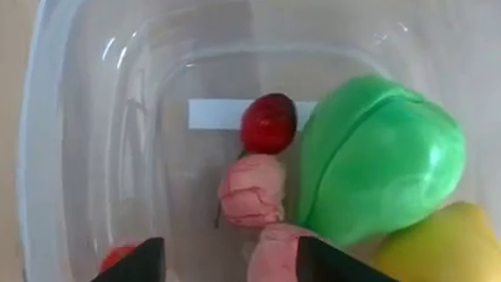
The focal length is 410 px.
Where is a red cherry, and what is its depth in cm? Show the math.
Pixel: (269, 126)
Edge pixels: (268, 95), (268, 153)
Size in pixels = 153 - 95 = 58 px
Physical size ≈ 2.1 cm
Distance = focal length * physical size / size in pixels = 410 * 2.1 / 58 = 14.8 cm
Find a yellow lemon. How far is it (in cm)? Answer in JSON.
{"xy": [445, 256], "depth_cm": 12.2}
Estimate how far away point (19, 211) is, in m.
0.17
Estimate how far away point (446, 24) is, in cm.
16.4
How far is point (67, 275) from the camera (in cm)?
16.3
